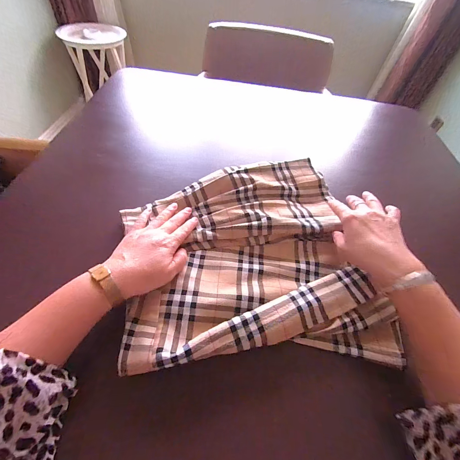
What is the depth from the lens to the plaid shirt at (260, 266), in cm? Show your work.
Opposite edges: (117, 358), (405, 358)
Real size parallel to the image plane: about 44.8 cm
Size in pixels = 405 - 117 = 288 px
Focal length: about 250 px
Depth = focal length * real size / size in pixels = 250 * 44.8 / 288 = 38.9 cm
